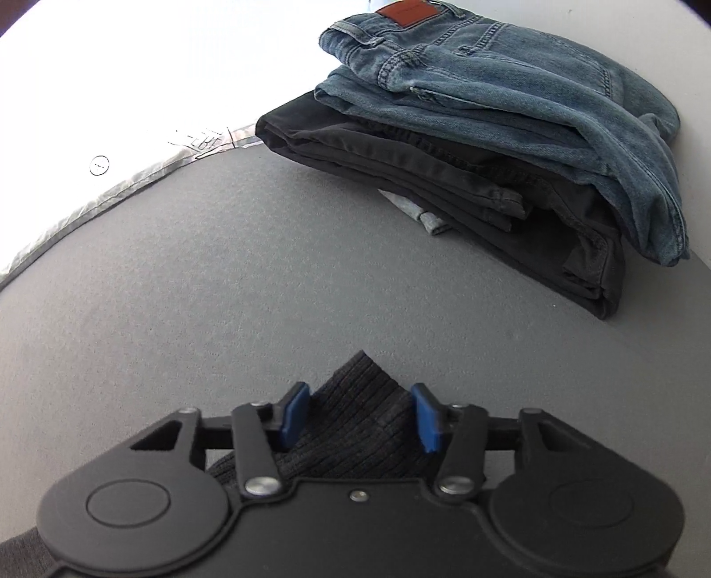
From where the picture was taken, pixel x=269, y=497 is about 2.1 inches away.
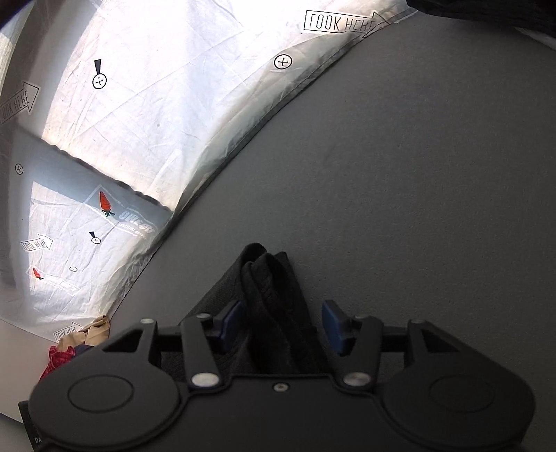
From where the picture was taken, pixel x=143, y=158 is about 16.1 inches away.
